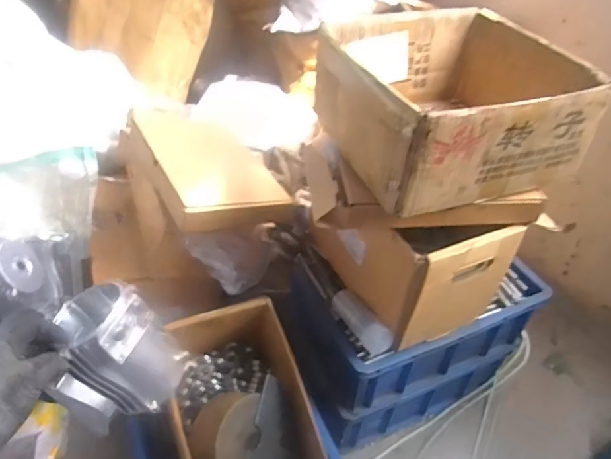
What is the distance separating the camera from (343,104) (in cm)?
66.0

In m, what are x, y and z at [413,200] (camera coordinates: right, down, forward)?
(0.128, -0.034, 0.596)

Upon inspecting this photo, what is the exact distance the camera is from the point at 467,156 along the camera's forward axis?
1.868 ft

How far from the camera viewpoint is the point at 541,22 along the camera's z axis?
1096 mm

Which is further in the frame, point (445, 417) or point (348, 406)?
point (445, 417)

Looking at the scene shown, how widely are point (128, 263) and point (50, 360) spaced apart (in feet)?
1.46

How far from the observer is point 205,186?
768 millimetres

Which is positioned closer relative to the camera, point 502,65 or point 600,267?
point 502,65

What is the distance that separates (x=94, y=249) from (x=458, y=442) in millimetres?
765

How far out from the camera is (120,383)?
22.11 inches

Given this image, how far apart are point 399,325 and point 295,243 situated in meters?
0.26

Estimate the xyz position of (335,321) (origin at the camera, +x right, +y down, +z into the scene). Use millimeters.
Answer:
(49, 150, 809)

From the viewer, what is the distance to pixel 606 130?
104.6 cm

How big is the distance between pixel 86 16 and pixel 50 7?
540 mm

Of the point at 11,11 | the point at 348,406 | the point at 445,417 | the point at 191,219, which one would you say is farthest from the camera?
the point at 11,11

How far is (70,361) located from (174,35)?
0.99 meters

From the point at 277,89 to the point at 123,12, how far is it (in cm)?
45.4

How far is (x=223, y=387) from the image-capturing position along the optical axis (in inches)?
34.00

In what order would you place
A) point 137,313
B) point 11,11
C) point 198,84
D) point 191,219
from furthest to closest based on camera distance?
1. point 198,84
2. point 11,11
3. point 191,219
4. point 137,313

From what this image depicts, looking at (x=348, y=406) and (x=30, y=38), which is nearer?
(x=348, y=406)

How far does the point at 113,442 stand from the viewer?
0.85 metres

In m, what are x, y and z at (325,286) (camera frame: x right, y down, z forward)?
(0.034, 0.098, 0.856)

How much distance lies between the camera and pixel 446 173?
0.58 metres
